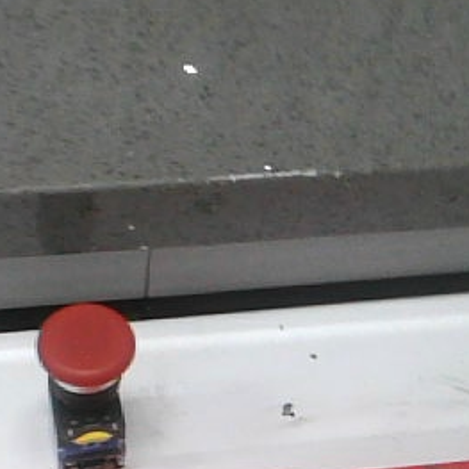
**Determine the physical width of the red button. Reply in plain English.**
I'd put it at 3.8 cm.

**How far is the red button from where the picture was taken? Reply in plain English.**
I'd estimate 34.0 cm.

